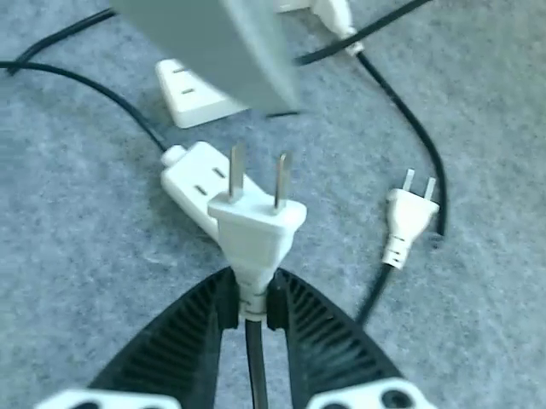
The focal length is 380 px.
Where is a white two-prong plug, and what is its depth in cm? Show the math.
Position in the image: (410, 213)
Endpoints: (389, 208), (423, 230)
Apparent size = √((423 − 389)² + (230 − 208)²) = 40 px
Actual size ≈ 2.1 cm
Distance = focal length × actual size / apparent size = 380 × 2.1 / 40 = 19.9 cm
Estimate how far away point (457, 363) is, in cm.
19.3
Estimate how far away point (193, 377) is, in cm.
8.3
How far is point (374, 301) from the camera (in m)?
0.19
